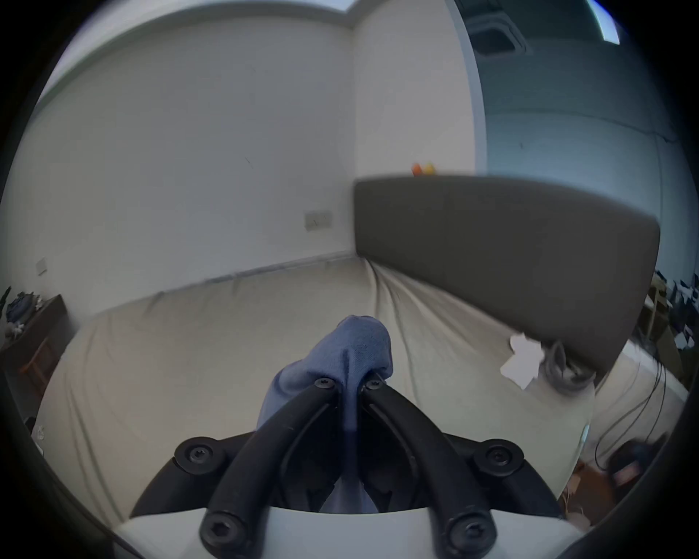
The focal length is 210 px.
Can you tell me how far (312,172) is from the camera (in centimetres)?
111.6

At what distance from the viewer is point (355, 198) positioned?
3.947ft

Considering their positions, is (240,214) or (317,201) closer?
(240,214)

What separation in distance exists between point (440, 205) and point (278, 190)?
859 mm

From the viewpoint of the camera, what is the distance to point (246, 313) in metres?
0.714

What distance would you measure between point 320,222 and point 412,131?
75.2 cm

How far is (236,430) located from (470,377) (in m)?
0.541

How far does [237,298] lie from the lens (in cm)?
82.2

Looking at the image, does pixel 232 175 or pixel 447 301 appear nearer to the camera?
pixel 447 301

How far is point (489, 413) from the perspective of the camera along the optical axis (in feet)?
1.042

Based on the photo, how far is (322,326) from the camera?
64.6 cm

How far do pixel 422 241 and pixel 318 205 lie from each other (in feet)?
2.275

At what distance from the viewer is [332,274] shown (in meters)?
1.025

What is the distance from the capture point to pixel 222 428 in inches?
12.12

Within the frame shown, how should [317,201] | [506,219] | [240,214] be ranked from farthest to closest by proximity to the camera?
1. [317,201]
2. [240,214]
3. [506,219]

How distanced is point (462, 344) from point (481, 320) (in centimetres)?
15.7

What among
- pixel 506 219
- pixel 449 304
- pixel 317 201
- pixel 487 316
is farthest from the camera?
pixel 317 201

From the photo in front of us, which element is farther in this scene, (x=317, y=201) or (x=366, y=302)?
(x=317, y=201)

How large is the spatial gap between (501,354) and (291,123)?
1431 mm

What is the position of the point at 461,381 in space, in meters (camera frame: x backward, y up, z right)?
(-0.413, -0.241, 0.268)

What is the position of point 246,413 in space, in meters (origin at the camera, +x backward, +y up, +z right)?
(-0.352, -0.288, -0.224)

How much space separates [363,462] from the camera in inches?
3.03

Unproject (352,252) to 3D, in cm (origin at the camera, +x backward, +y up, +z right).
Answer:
(-135.1, 18.3, 2.0)
